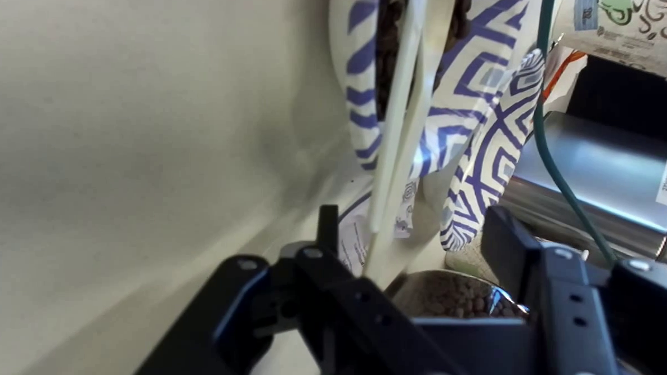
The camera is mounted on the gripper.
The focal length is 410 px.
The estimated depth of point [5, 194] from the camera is 9.3 cm.
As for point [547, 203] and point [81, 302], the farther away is point [547, 203].
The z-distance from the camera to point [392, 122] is 14.8 cm.
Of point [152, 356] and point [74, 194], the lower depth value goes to point [152, 356].
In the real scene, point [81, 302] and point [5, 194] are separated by 4.0 cm, point to point.
